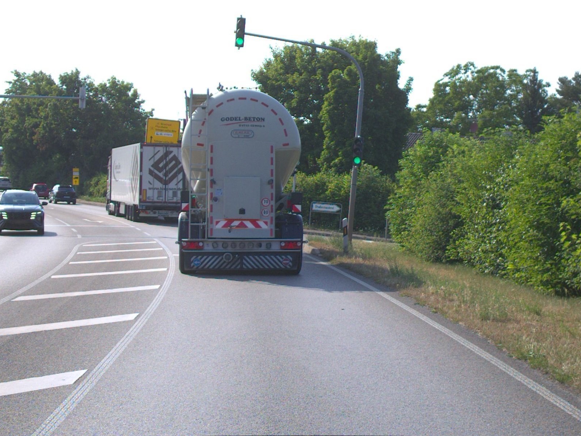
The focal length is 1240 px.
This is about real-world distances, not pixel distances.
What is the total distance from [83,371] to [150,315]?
522 centimetres

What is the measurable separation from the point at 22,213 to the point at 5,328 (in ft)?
110

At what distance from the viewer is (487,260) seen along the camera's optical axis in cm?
2814

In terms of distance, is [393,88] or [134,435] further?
[393,88]

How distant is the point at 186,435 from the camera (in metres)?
8.07

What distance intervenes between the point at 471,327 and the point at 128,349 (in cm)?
473

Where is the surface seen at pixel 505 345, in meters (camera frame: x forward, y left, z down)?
(13.30, -2.30, 1.35)

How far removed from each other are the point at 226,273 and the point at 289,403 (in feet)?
53.3

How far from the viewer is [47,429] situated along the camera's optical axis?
27.0 ft

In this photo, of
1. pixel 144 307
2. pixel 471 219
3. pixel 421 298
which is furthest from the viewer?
pixel 471 219

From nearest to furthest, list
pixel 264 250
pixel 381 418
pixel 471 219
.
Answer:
pixel 381 418 < pixel 264 250 < pixel 471 219

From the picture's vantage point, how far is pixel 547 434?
8.30 m

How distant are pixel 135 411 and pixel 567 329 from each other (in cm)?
708

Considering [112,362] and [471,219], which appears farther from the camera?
[471,219]

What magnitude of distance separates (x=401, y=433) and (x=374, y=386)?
2.08 m

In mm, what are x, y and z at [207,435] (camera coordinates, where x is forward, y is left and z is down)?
(8190, 543, 1417)

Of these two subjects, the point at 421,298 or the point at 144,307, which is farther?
the point at 421,298

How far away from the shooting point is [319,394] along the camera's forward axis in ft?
32.7

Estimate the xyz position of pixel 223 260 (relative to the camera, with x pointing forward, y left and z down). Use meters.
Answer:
(24.64, 1.32, 0.83)

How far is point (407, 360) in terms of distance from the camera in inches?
484

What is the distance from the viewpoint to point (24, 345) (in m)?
12.9

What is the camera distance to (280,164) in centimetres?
2460

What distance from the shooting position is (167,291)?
67.2 ft
